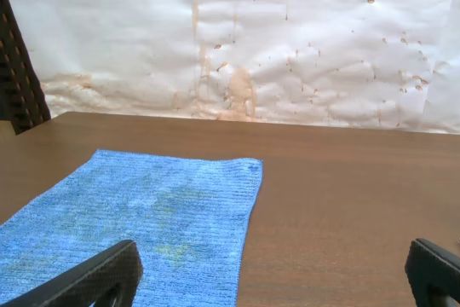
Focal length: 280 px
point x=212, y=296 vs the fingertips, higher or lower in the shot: lower
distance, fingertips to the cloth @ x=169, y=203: 309 mm
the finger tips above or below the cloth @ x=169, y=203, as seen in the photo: below
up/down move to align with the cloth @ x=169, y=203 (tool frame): down: 152 mm
